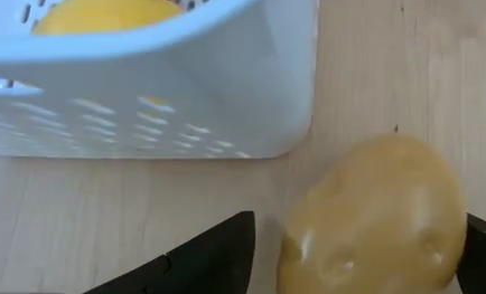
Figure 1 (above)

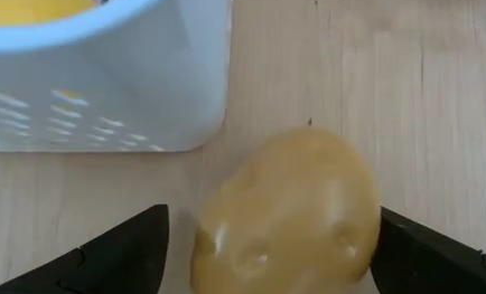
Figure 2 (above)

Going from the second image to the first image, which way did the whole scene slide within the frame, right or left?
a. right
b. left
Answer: a. right
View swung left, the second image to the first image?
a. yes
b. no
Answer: a. yes
